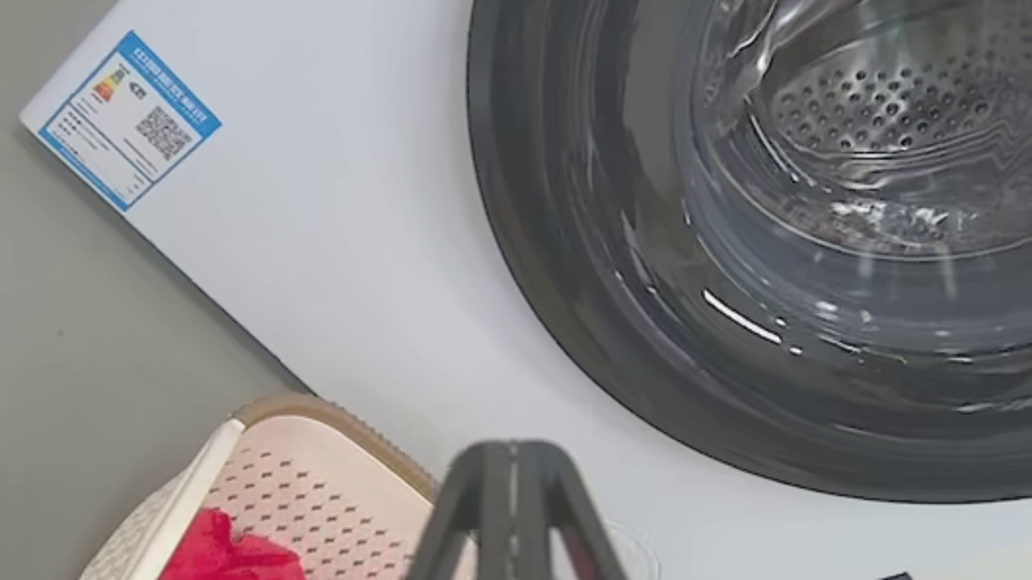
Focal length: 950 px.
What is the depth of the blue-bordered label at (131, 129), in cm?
59.0
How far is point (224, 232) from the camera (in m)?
0.67
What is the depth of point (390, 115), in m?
0.58
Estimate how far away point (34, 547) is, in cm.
54.5
